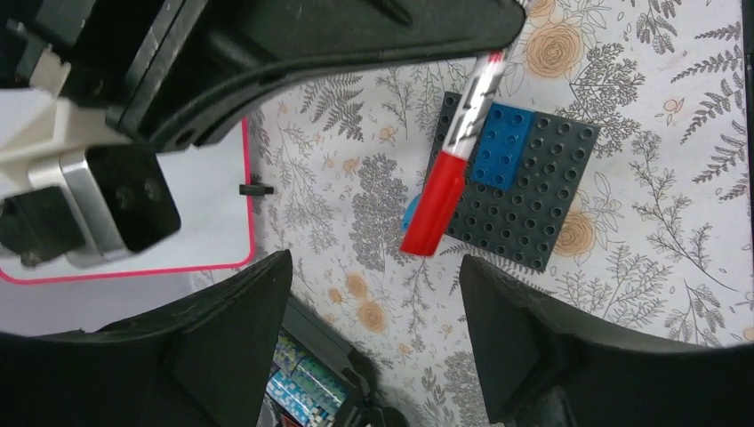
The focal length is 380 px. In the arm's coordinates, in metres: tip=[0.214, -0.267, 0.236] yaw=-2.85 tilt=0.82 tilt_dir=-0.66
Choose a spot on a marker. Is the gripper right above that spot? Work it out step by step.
Marker: pixel (444, 189)
Where the gripper would land: (506, 191)
Gap right in the image ≈ 0.026 m, ignoring height (the point only appears left of the landing spot because of the viewpoint)
Gap up in the image ≈ 0.032 m
Image right, in the arm's axes = (cos(yaw), sin(yaw)) = (cos(-2.85), sin(-2.85)) = (-0.958, -0.287)
Image up, in the arm's axes = (-sin(yaw), cos(yaw)) = (0.287, -0.958)
Move = gap right × image right + gap up × image up = 0.026 × (-0.958, -0.287) + 0.032 × (0.287, -0.958) = (-0.016, -0.038) m
Goal = tip + move = (0.214, -0.267) + (-0.016, -0.038) = (0.198, -0.305) m
Distance to move = √((-0.016)² + (-0.038)²) = 0.041 m
Lined up (within 0.02 m)? 0.041 ≥ 0.02, so no
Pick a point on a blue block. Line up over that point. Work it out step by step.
Blue block: pixel (509, 119)
Where the gripper would land: (506, 191)
Gap right in the image ≈ 0.002 m
Gap up in the image ≈ 0.059 m
Image right, in the arm's axes = (cos(yaw), sin(yaw)) = (cos(-2.85), sin(-2.85)) = (-0.958, -0.287)
Image up, in the arm's axes = (-sin(yaw), cos(yaw)) = (0.287, -0.958)
Move = gap right × image right + gap up × image up = 0.002 × (-0.958, -0.287) + 0.059 × (0.287, -0.958) = (0.015, -0.057) m
Goal = tip + move = (0.214, -0.267) + (0.015, -0.057) = (0.229, -0.324) m
Distance to move = √(0.015² + (-0.057)²) = 0.059 m
Lined up before moving (within 0.02 m)? 0.059 ≥ 0.02, so no
